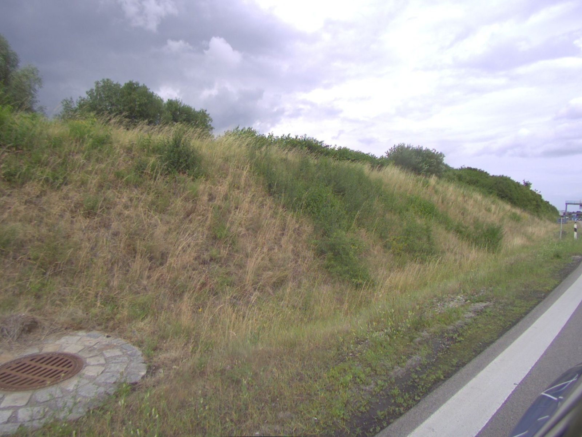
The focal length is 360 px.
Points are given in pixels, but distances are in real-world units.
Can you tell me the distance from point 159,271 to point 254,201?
435 cm

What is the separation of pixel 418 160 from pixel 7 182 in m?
49.7

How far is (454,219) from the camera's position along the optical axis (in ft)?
66.4

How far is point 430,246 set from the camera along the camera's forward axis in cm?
1251

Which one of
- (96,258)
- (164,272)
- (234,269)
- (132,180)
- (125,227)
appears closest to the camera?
(96,258)

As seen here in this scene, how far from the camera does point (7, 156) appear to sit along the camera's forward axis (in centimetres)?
673

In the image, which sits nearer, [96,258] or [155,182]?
[96,258]

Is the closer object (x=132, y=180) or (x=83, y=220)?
(x=83, y=220)

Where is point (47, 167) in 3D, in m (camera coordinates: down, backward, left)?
(-0.98, -6.89, 4.90)

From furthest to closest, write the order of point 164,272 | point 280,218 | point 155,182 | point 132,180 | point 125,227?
point 280,218 → point 155,182 → point 132,180 → point 125,227 → point 164,272

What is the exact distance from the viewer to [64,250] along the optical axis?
5.48m

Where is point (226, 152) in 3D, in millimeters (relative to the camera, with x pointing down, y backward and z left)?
(-2179, -12285, 2238)

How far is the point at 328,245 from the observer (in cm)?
986

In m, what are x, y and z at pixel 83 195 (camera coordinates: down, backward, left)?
(-0.42, -6.67, 4.00)

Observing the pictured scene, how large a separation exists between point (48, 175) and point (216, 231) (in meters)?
3.53

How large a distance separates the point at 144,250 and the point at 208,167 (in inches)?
170

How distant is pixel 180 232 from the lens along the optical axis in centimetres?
748

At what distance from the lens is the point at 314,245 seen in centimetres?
943

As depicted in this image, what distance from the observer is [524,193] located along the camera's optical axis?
185 ft

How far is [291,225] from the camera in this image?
32.5ft

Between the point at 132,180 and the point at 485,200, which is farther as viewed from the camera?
the point at 485,200

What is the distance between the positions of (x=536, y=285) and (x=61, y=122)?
39.2 feet

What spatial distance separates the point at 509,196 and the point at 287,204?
50498 mm
